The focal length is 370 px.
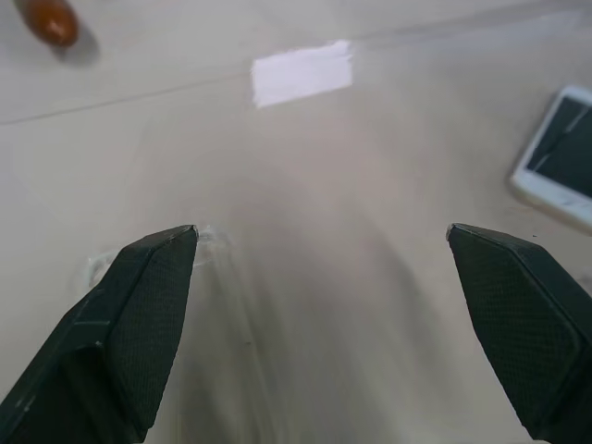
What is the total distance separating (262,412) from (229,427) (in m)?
0.011

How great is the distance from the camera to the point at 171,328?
0.081 metres

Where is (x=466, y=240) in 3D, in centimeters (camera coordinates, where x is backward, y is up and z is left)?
(-9.1, -0.4, -4.3)

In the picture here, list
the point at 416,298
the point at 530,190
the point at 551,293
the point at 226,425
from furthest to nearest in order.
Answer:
the point at 530,190 → the point at 416,298 → the point at 226,425 → the point at 551,293

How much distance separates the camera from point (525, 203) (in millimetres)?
182

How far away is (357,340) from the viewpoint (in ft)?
0.452

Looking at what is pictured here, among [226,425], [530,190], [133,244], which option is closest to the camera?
[133,244]

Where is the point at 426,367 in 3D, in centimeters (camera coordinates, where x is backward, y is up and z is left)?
(-12.9, -5.1, -4.6)

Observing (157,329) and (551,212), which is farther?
(551,212)

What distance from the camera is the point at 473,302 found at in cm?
8.8

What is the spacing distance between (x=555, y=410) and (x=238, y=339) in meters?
0.101

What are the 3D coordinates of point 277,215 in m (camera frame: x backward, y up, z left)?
(-0.172, 0.003, 0.009)

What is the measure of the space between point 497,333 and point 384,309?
70 mm

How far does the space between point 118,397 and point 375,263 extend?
0.384 feet

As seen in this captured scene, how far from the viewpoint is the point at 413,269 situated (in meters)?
0.156

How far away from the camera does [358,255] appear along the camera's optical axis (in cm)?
16.0

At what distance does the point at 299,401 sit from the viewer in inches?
4.90

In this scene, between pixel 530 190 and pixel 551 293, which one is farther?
pixel 530 190

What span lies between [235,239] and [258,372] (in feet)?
0.193

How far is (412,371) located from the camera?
129 millimetres

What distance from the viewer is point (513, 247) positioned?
0.074 metres

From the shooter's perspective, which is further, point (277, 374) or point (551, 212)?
point (551, 212)

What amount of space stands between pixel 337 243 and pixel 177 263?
0.091 metres
